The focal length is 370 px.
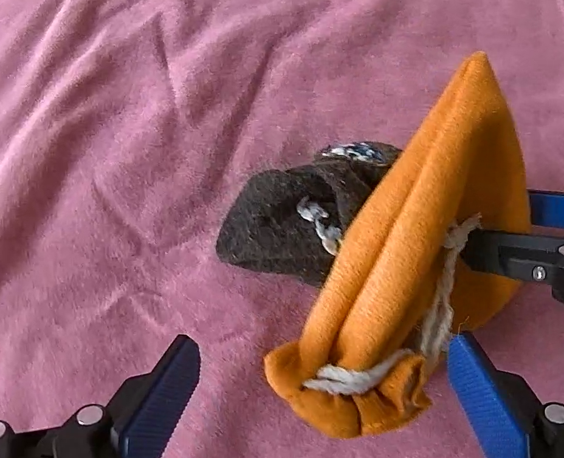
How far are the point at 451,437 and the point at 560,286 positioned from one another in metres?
0.133

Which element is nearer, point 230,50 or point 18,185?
point 18,185

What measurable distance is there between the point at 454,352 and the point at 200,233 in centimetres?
13.4

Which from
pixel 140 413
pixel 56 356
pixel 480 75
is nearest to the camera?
pixel 140 413

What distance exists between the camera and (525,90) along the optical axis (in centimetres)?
23.9

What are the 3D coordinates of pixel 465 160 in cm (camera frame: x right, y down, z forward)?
(6.3, -2.4, 11.7)

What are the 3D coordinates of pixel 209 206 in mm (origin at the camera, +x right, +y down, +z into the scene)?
(-38, -12, 194)

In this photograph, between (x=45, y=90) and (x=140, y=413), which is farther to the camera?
(x=45, y=90)

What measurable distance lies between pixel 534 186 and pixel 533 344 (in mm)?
113

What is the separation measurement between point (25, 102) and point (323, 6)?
20.8 cm

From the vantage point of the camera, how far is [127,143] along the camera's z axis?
0.634 feet

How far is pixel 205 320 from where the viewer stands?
0.597 ft

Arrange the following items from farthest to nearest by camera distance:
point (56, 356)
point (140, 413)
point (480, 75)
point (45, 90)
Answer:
point (45, 90)
point (56, 356)
point (480, 75)
point (140, 413)

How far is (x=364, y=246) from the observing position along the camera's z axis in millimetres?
122

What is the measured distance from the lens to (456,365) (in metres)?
0.103

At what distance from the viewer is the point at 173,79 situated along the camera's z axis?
0.203m

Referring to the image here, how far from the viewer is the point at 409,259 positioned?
11.5cm

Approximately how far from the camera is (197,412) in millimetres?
172

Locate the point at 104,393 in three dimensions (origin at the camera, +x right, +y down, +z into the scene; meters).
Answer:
(-0.095, 0.084, 0.166)

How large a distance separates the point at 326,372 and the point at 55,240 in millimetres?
155

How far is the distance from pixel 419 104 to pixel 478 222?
11.5 cm

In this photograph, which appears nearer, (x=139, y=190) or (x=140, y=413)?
(x=140, y=413)

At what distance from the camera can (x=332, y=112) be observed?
0.698 feet
